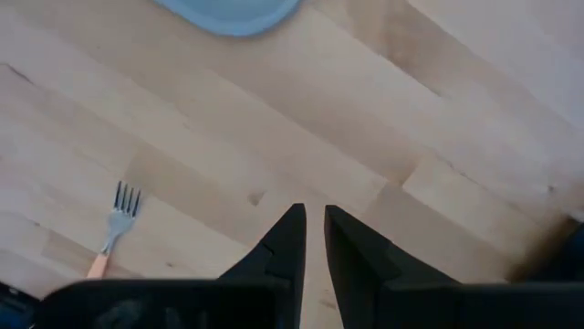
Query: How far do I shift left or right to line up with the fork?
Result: 7.3 in left
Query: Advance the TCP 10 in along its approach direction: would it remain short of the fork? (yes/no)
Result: No
